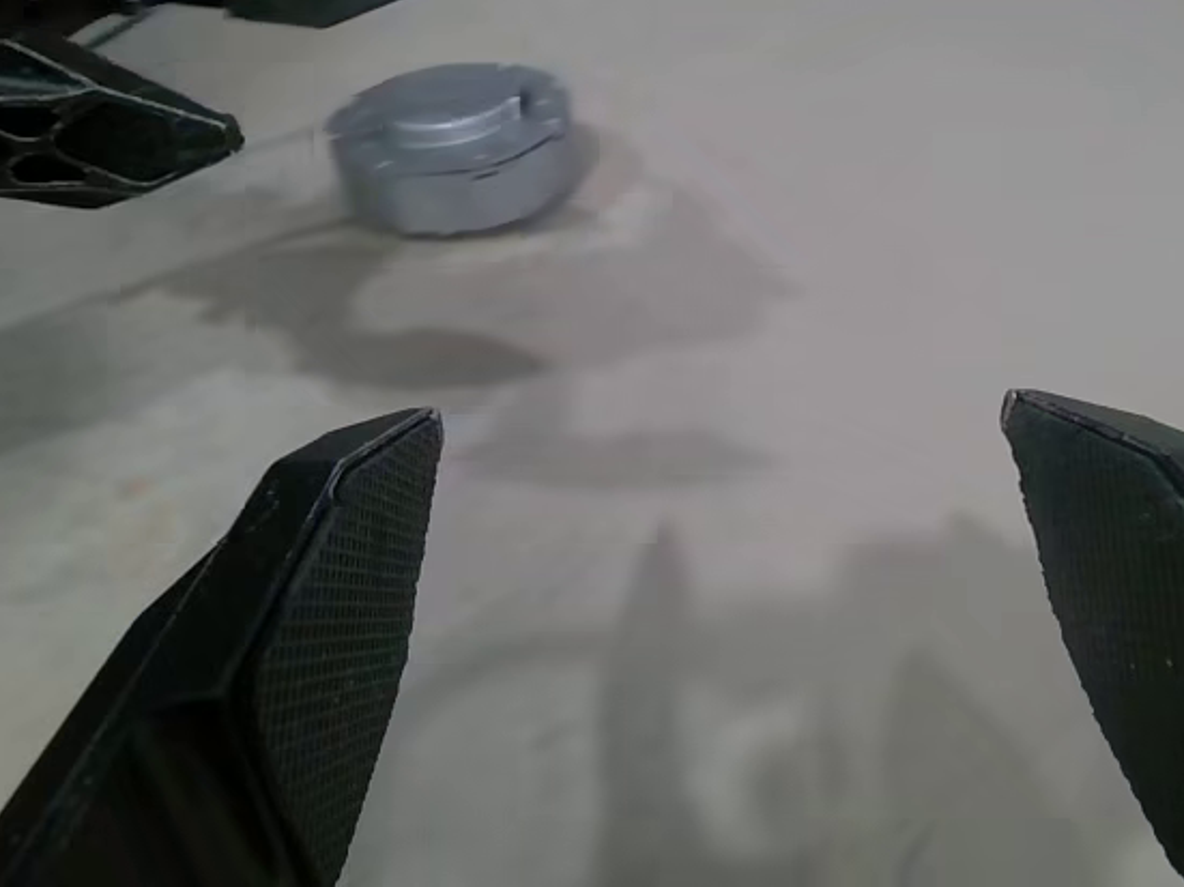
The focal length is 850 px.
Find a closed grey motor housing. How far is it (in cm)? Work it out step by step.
Position in the image: (460, 147)
Endpoints: (335, 163), (570, 137)
Apparent size = √((570 - 335)² + (163 - 137)²) = 236 px
Actual size ≈ 8.2 cm
Depth = focal length · actual size / apparent size = 850 · 8.2 / 236 = 29.5 cm
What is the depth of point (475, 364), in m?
0.26
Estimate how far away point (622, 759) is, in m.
0.17
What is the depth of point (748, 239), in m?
0.30
